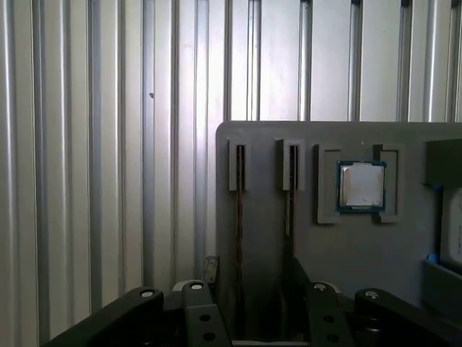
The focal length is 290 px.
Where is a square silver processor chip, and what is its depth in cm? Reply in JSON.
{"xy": [362, 178], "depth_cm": 20.3}
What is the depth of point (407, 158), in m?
0.21
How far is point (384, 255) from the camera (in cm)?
21.9
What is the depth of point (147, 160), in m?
0.22
